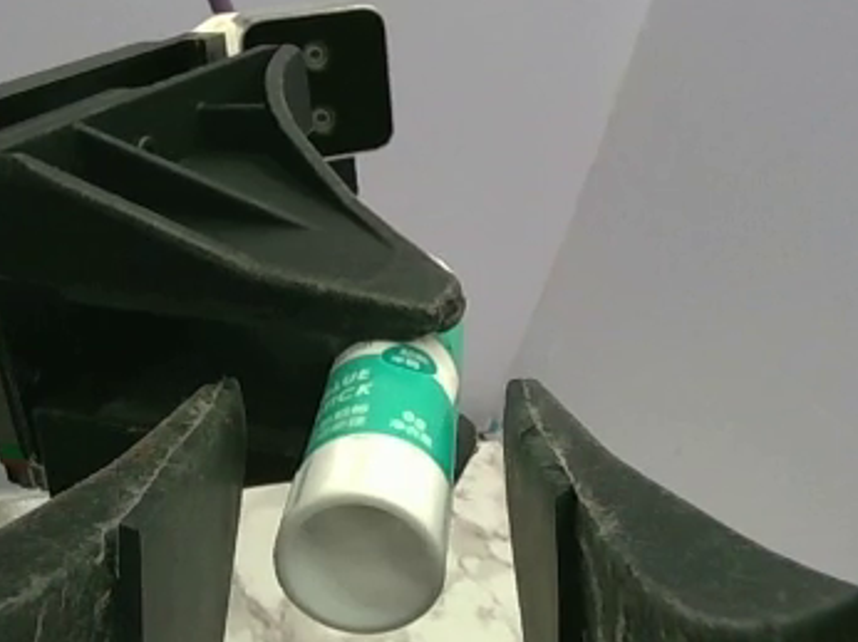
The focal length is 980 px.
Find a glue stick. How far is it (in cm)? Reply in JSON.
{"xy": [363, 536], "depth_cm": 10.9}
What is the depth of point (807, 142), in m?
0.730
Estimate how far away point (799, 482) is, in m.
0.739
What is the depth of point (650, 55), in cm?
85.6
